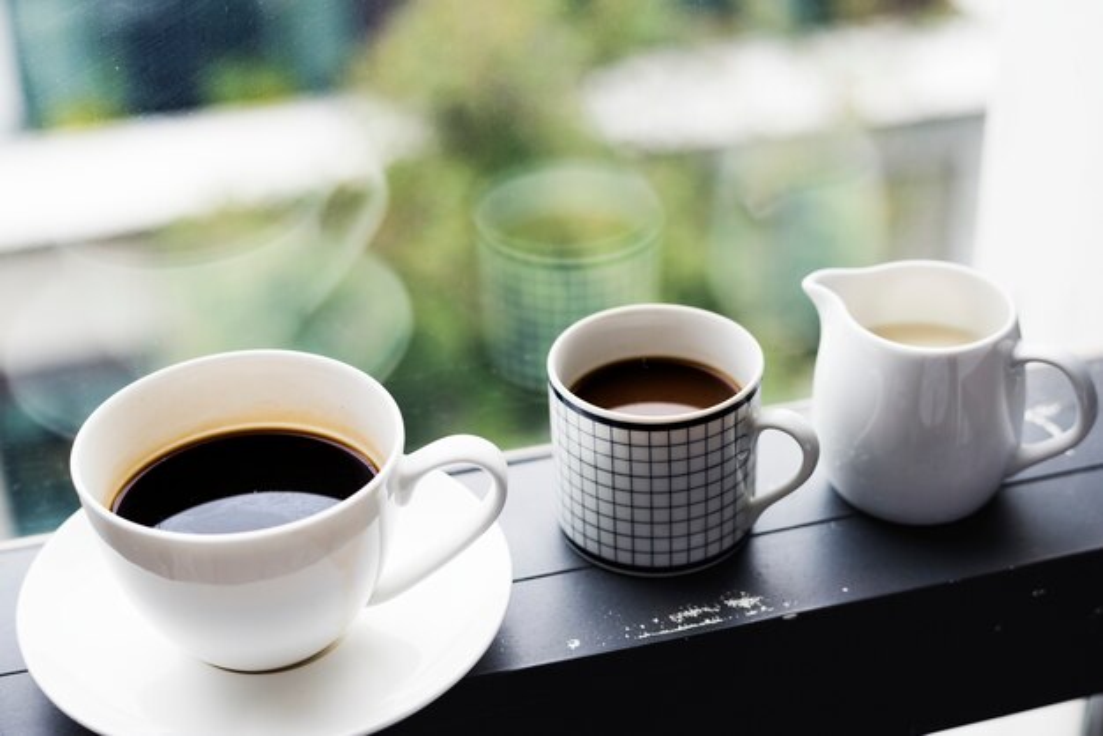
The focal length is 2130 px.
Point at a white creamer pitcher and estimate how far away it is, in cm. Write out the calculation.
Position in the image: (925, 388)
Opposite edges: (841, 268), (996, 490)
Span in the image = √((996 − 841)² + (490 − 268)²) = 271 px
Actual span ≈ 8.3 cm
Distance = focal length × actual span ÷ span in the image = 2130 × 8.3 ÷ 271 = 65.2 cm
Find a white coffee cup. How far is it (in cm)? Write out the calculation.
Position in the image: (286, 559)
Opposite edges: (81, 499), (497, 513)
Span in the image = √((497 − 81)² + (513 − 499)²) = 416 px
Actual span ≈ 11.6 cm
Distance = focal length × actual span ÷ span in the image = 2130 × 11.6 ÷ 416 = 59.4 cm
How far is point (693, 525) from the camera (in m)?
0.642
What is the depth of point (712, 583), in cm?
65.3
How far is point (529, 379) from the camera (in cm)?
75.3
